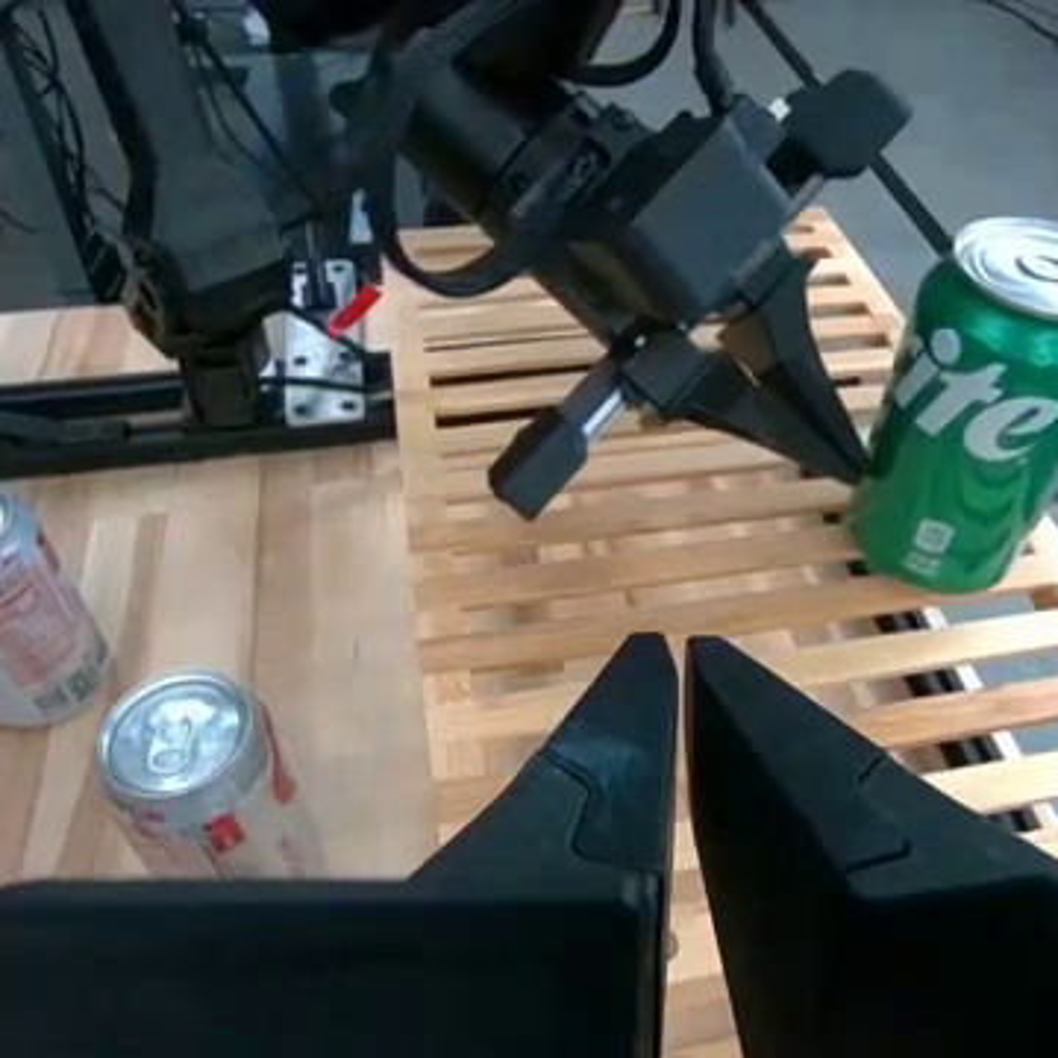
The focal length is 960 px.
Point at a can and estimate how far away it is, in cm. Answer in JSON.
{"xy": [991, 398], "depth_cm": 29.2}
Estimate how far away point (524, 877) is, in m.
0.06
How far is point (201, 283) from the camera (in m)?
0.52
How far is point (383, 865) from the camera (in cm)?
44.3
